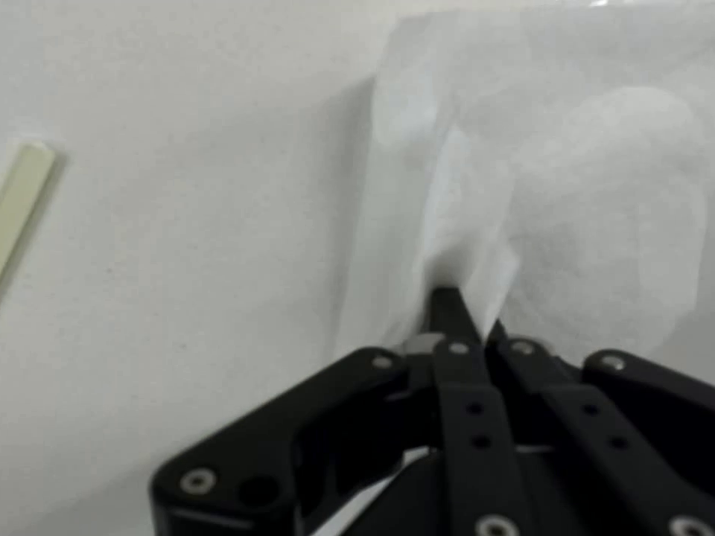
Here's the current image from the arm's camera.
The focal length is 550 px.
<question>Using depth, how far is the spot at pixel (162,142) from the spot at pixel (320,403) in centimeters? Just the number.</question>
<answer>8.4</answer>
<question>What is the Euclidean distance between the spot at pixel (488,266) and the spot at pixel (75,231) in centimeters? Just the number.</question>
<answer>11.6</answer>
<question>For this image, determine the depth of the spot at pixel (587,437). In centimeters, please. Just the number.</question>
<answer>9.0</answer>
<question>From this vantage point, how far off is the spot at pixel (75,231) in centimeters? Just the number.</question>
<answer>15.0</answer>
<question>How far from the camera would you say the spot at pixel (488,266) is in centimeters? Just the number.</question>
<answer>15.7</answer>
